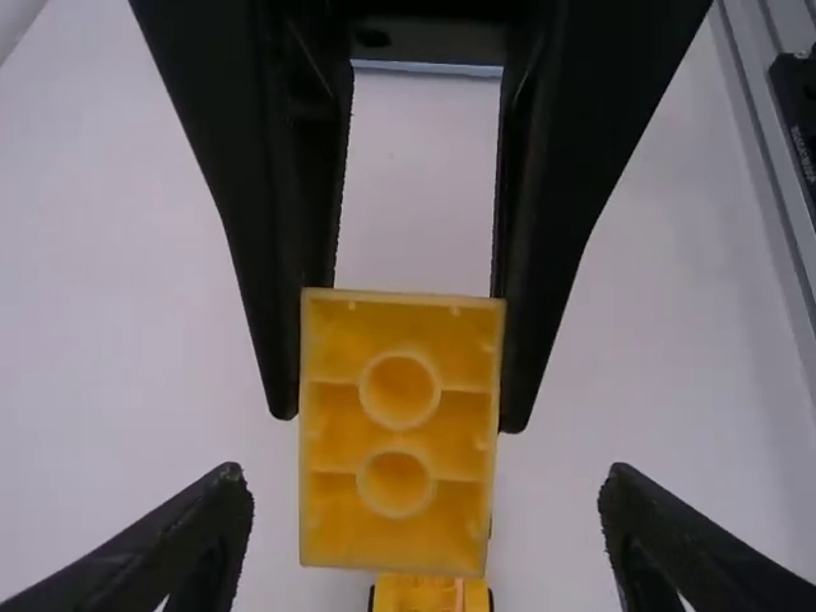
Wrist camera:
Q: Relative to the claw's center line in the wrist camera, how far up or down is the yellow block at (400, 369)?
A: up 1.1 inches
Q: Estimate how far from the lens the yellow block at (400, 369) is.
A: 3.2 inches
